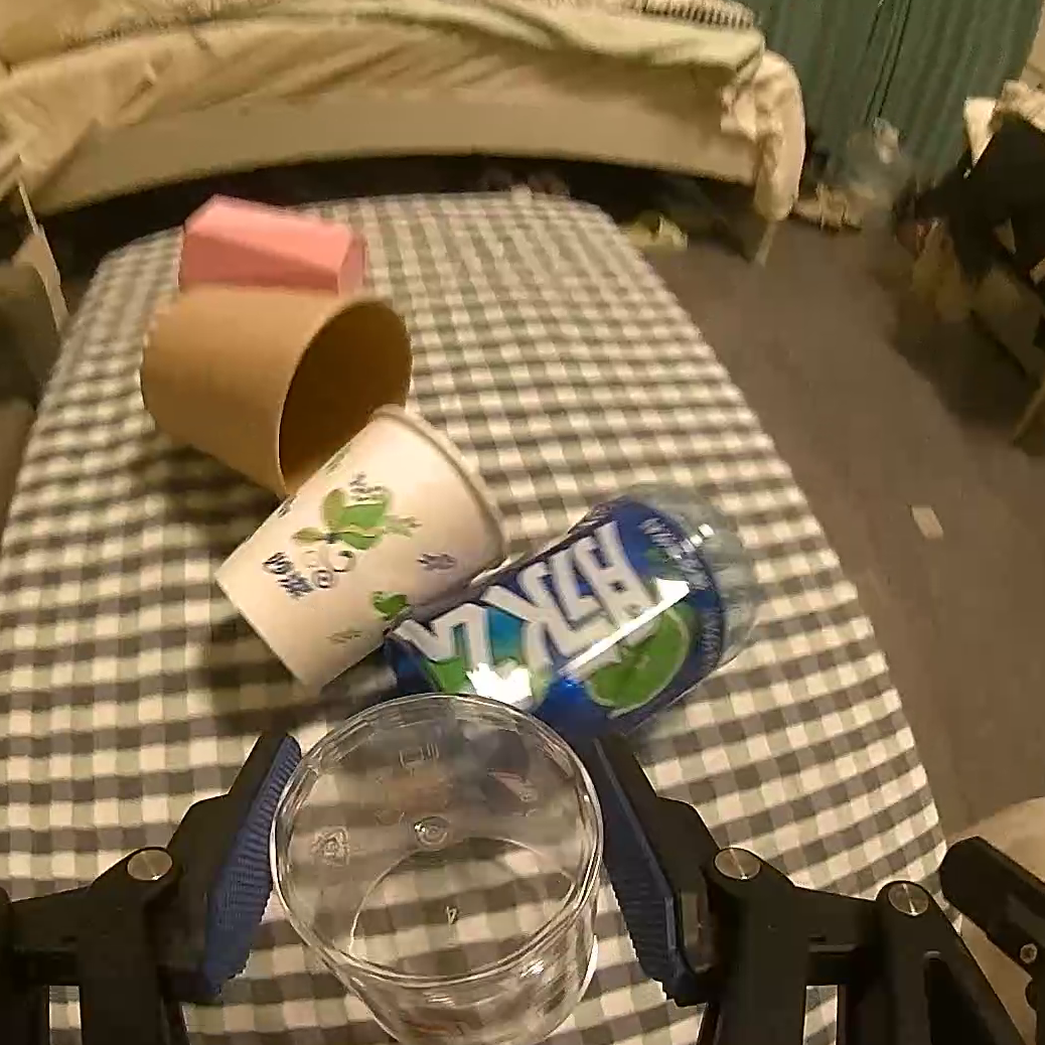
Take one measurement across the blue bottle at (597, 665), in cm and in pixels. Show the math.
Real size ≈ 6.0 cm
Endpoints: (533, 554), (636, 732)
Size in pixels = √((636 - 533)² + (732 - 554)²) = 206 px
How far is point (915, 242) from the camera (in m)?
1.610
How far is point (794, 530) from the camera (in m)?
0.266
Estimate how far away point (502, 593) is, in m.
0.171
